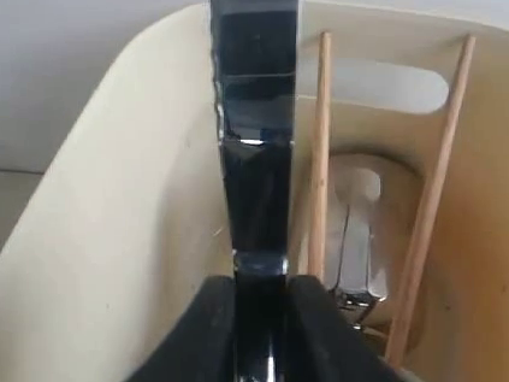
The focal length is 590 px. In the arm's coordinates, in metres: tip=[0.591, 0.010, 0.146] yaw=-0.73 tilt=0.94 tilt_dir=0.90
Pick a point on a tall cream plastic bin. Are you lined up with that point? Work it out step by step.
Tall cream plastic bin: at (104, 215)
Where the gripper would land if lowered vertically: (265, 321)
Error right in the picture ≈ -0.064 m
Error up in the picture ≈ 0.066 m
Picture right, in the arm's axes = (cos(yaw), sin(yaw)) = (cos(-0.73), sin(-0.73)) = (0.745, -0.667)
Picture up, in the arm's axes = (-sin(yaw), cos(yaw)) = (0.667, 0.745)
Move = error right · picture right + error up · picture up = -0.064 · (0.745, -0.667) + 0.066 · (0.667, 0.745) = (-0.004, 0.092) m
Target = tip + move = (0.591, 0.010) + (-0.004, 0.092) = (0.587, 0.102) m
Distance to move = √((-0.004)² + 0.092²) = 0.092 m
Lined up (within 0.02 m)? 0.092 ≥ 0.02, so no
